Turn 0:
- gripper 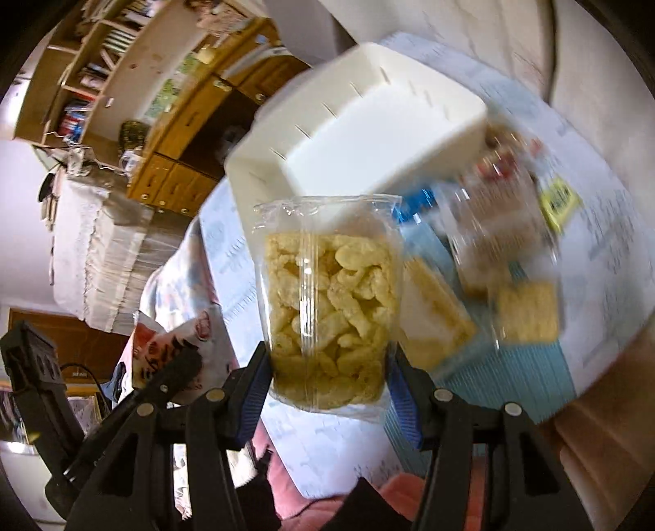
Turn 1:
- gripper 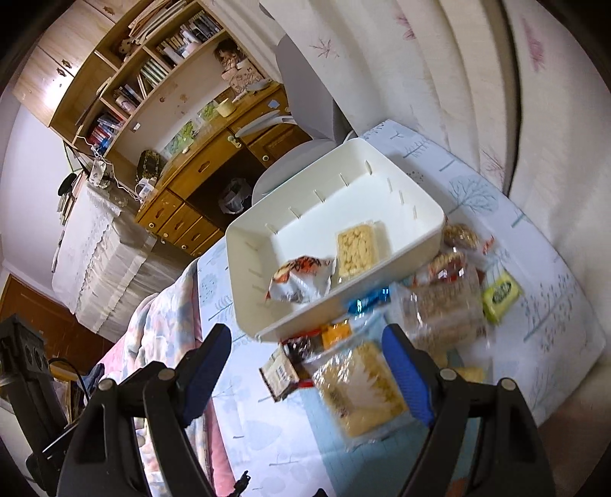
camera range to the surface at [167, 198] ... 115.7cm
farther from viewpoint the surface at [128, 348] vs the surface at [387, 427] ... The surface at [128, 348]
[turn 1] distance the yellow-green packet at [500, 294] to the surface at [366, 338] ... 18.8cm
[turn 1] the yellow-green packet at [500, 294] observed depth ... 21.5cm
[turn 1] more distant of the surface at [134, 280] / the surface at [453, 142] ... The surface at [134, 280]
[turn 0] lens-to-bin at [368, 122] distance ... 33.1cm
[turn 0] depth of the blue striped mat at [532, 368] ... 19.0cm
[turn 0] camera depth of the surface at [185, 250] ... 73.3cm
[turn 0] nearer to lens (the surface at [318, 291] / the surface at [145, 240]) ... The surface at [318, 291]
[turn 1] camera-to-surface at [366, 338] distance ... 28.7cm
